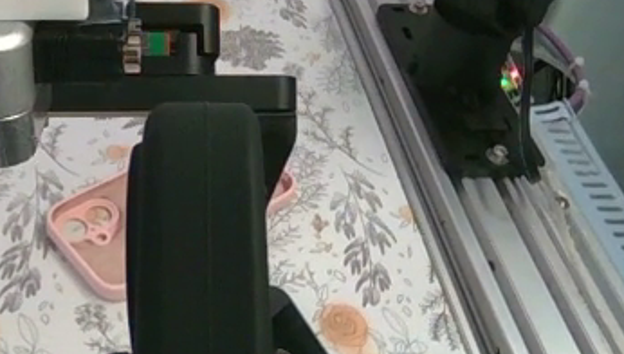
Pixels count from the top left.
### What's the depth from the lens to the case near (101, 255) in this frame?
Somewhere near 44.5 centimeters.

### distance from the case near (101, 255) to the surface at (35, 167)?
Roughly 8.8 centimeters in a straight line.

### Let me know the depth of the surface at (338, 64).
The depth is 62.8 centimeters.

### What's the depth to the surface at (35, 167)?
Maybe 48.7 centimeters.

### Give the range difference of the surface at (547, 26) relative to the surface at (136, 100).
Depth difference is 53.1 centimeters.

